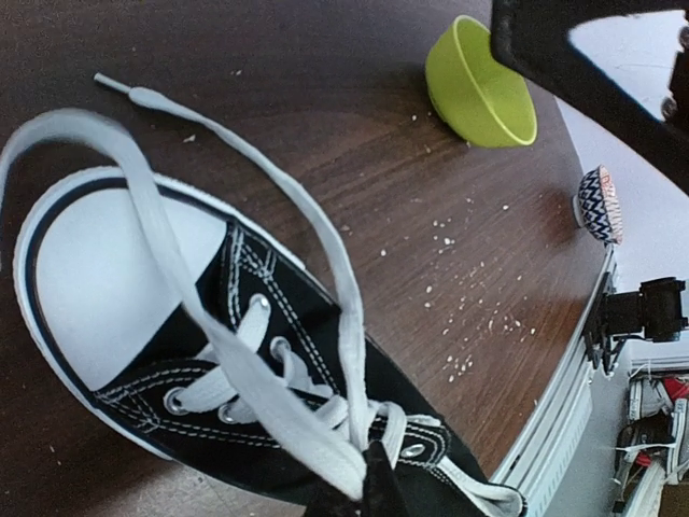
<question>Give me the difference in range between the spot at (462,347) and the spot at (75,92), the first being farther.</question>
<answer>Roughly 0.126 meters.</answer>
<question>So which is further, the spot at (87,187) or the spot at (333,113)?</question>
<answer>The spot at (333,113).</answer>
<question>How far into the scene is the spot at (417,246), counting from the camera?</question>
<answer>Roughly 0.220 meters.</answer>
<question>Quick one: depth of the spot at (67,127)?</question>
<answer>Roughly 0.100 meters.</answer>
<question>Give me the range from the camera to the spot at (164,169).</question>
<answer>Roughly 0.133 meters.</answer>
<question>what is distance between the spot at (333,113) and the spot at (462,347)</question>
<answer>Roughly 0.170 meters.</answer>
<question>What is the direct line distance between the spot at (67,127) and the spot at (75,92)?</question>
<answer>Roughly 0.024 meters.</answer>
